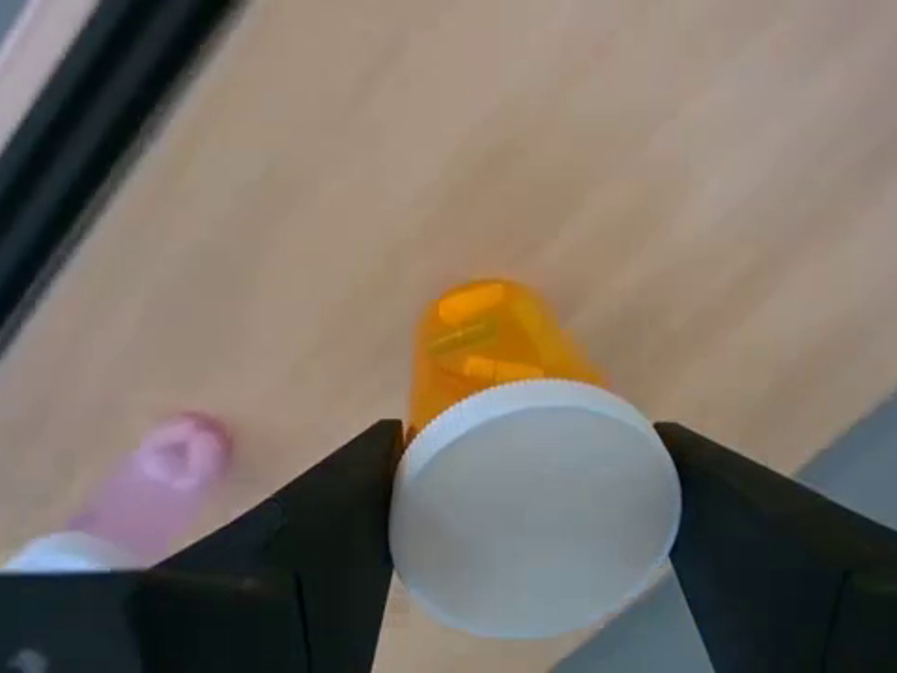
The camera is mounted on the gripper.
- Vertically in the image, from the white cap at pixel (537, 503) to the orange bottle at pixel (492, 339): up or down? Return JSON.
- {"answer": "up"}
- The white cap at pixel (537, 503) is fixed. To meet it, should the orange bottle at pixel (492, 339) go farther from the camera or closer to the camera? Reply with one of those two words. Return JSON.
- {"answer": "closer"}
- Can you confirm whether the white cap at pixel (537, 503) is narrower than 3 cm? Return JSON.
- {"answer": false}
